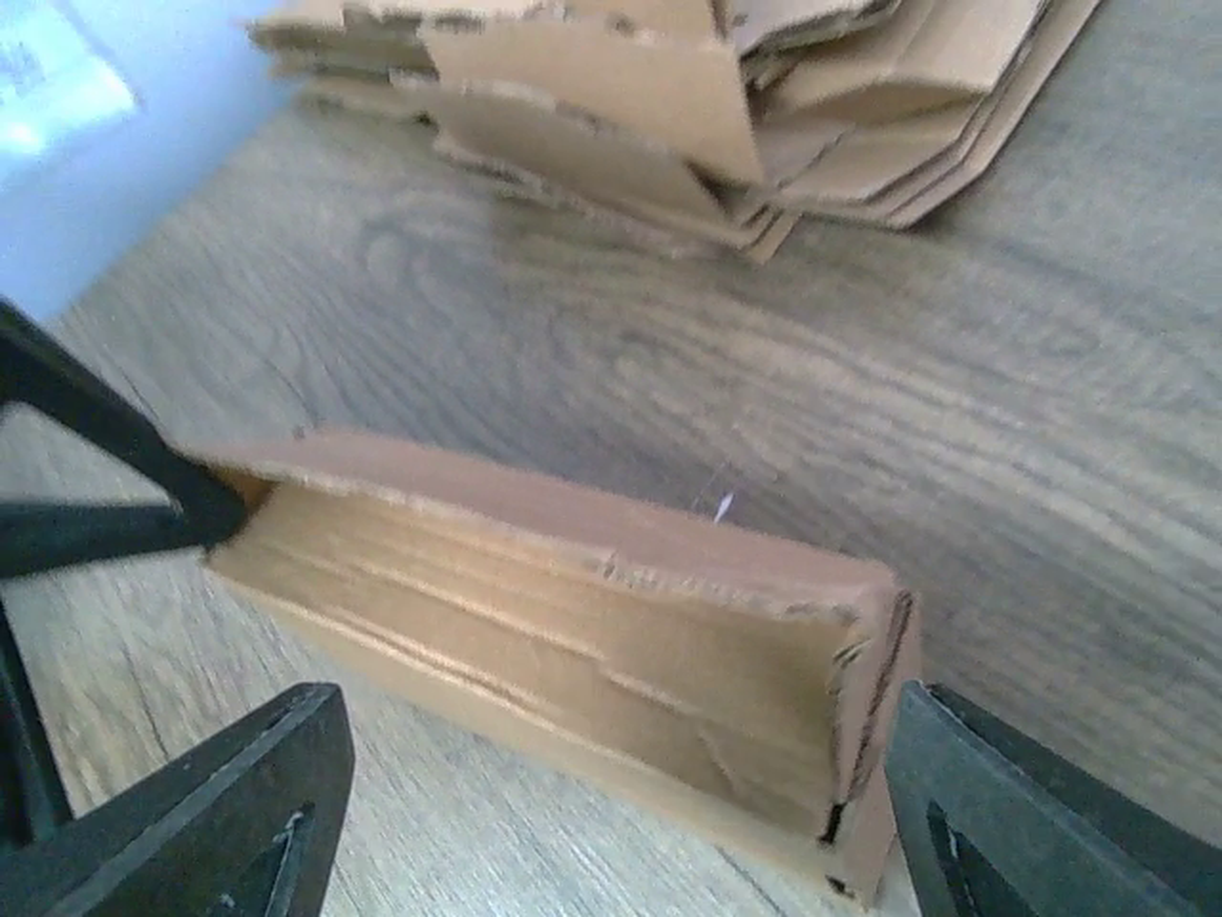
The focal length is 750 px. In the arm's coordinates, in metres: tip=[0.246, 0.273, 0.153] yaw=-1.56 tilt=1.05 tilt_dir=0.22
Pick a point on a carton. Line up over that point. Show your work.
Carton: at (701, 667)
Where the gripper would land: (709, 785)
Error right in the picture ~ -0.001 m
Error up in the picture ~ 0.021 m
Picture right, in the arm's axes = (cos(yaw), sin(yaw)) = (cos(-1.56), sin(-1.56)) = (0.011, -1.000)
Picture up, in the arm's axes = (-sin(yaw), cos(yaw)) = (1.000, 0.011)
Move = error right * picture right + error up * picture up = -0.001 * (0.011, -1.000) + 0.021 * (1.000, 0.011) = (0.021, 0.001) m
New position = tip + move = (0.246, 0.273) + (0.021, 0.001) = (0.267, 0.274) m
Distance to move = sqrt(0.021**2 + 0.001**2) = 0.021 m
Already lined up (within 0.02 m)? 0.021 >= 0.02, so no
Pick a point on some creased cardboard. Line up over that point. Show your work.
Creased cardboard: at (944, 52)
Where the gripper would land: (709, 785)
Error right in the picture ~ 0.100 m
Error up in the picture ~ 0.273 m
Picture right, in the arm's axes = (cos(yaw), sin(yaw)) = (cos(-1.56), sin(-1.56)) = (0.011, -1.000)
Picture up, in the arm's axes = (-sin(yaw), cos(yaw)) = (1.000, 0.011)
Move = error right * picture right + error up * picture up = 0.100 * (0.011, -1.000) + 0.273 * (1.000, 0.011) = (0.274, -0.097) m
New position = tip + move = (0.246, 0.273) + (0.274, -0.097) = (0.520, 0.176) m
Distance to move = sqrt(0.274**2 + (-0.097)**2) = 0.291 m
Already lined up (within 0.02 m)? 0.291 >= 0.02, so no
